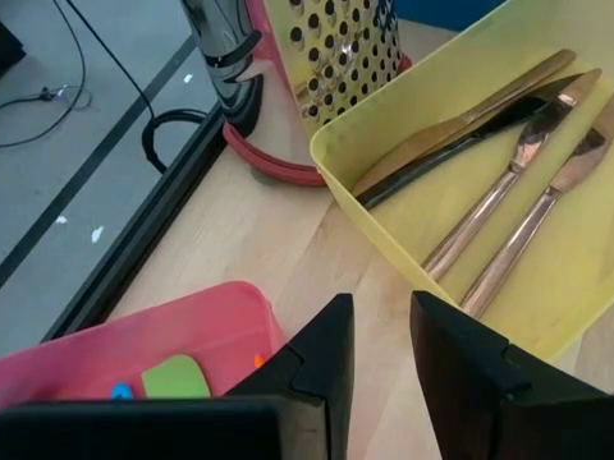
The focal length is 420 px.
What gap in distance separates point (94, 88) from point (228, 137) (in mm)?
1821

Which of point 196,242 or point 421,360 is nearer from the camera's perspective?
point 421,360

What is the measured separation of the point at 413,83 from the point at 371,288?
14.7cm

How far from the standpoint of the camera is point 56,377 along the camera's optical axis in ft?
0.896

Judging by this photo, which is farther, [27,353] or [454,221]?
[454,221]

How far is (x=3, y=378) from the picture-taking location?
25.3 centimetres

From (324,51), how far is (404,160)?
0.364 feet

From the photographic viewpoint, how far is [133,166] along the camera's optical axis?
1.599 m

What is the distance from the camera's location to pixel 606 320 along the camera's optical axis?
0.784ft

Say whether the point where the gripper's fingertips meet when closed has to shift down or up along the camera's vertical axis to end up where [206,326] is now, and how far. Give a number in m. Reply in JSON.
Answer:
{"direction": "down", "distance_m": 0.043}

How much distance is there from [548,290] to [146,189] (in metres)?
1.481

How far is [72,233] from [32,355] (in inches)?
56.55

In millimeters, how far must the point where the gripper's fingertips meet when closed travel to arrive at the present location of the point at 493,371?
47

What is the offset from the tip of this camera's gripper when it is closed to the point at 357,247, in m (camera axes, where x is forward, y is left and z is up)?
(0.191, -0.018, 0.008)

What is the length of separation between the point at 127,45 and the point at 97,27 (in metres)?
0.251

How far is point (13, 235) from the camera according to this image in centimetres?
157.1

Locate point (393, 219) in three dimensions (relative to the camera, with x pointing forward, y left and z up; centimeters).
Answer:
(30.3, -6.4, 0.8)

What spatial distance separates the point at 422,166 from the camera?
312 millimetres

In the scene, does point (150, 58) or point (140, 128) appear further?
point (150, 58)

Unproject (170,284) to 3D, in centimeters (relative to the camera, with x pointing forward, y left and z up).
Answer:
(31.7, 10.1, -4.1)

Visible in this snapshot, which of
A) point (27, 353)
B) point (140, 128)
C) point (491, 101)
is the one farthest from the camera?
point (140, 128)

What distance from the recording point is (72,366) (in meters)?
0.267

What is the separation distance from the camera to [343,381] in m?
0.074

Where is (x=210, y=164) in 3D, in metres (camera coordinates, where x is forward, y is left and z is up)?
(0.360, 0.081, 0.056)

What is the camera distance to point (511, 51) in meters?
0.326

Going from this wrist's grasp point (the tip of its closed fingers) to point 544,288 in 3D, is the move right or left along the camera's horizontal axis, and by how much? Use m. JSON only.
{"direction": "right", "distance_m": 0.134}

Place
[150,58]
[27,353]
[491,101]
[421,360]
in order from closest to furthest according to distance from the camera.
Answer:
[421,360] < [27,353] < [491,101] < [150,58]
